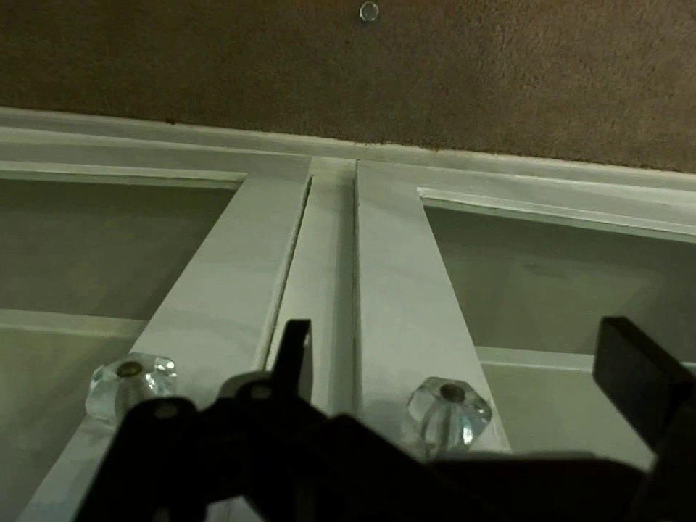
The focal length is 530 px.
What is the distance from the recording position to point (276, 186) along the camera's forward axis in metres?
0.489

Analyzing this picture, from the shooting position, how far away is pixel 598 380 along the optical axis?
158 millimetres

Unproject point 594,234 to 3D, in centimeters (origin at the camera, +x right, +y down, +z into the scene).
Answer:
(27.6, -3.0, 59.1)

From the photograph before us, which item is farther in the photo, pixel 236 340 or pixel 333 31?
pixel 333 31

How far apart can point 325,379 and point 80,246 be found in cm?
47.3

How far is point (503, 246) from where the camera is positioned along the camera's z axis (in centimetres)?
60.3

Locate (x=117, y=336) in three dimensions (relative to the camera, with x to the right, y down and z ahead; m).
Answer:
(-0.145, 0.047, 0.338)

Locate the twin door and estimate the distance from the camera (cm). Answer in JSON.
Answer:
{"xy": [216, 304], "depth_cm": 29.1}

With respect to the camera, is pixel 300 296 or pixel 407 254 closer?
pixel 300 296

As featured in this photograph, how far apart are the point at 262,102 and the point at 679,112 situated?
52.0cm

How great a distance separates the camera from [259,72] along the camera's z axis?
64.5 cm

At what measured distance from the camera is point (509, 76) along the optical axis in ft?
2.107

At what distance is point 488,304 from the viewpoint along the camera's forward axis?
0.642m

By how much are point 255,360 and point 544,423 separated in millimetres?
223

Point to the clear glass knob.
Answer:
(446, 417)

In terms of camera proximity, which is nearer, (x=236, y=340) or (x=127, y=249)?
(x=236, y=340)

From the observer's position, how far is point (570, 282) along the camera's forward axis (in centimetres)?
62.6

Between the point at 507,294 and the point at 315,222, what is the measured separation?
0.290m

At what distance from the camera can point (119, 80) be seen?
65.1 cm
